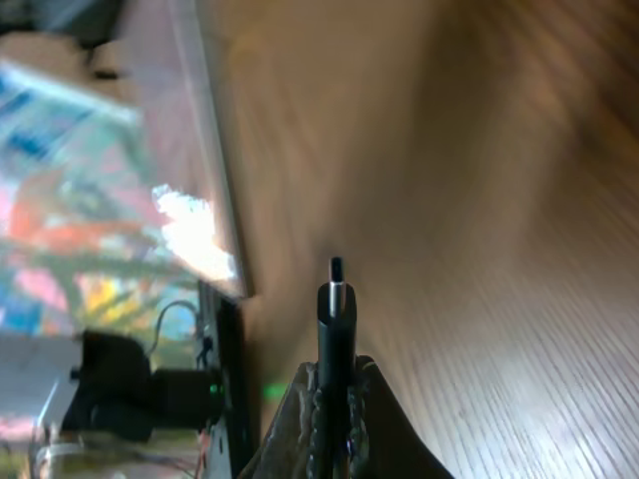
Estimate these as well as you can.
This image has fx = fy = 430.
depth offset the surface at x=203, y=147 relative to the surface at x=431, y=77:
-199 millimetres.
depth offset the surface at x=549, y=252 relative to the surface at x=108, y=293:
-968 millimetres.
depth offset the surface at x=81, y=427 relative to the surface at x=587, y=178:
139 millimetres.
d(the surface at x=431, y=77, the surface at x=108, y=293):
1126 millimetres.
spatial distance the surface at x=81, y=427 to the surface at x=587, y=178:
411 millimetres.
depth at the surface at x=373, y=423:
67 millimetres.
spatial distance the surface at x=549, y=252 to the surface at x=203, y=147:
188 millimetres.
